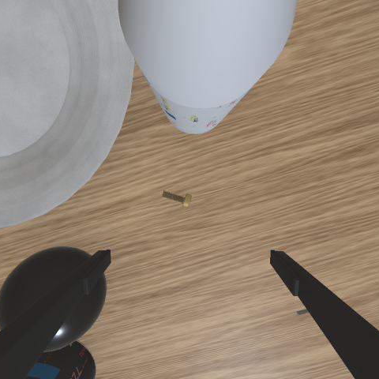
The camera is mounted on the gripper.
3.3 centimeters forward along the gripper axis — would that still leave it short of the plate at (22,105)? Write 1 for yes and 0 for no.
1
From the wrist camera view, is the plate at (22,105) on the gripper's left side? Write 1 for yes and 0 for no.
1
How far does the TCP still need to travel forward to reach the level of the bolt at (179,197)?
around 4.7 centimeters
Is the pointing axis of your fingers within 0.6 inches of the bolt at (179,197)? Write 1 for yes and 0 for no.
0
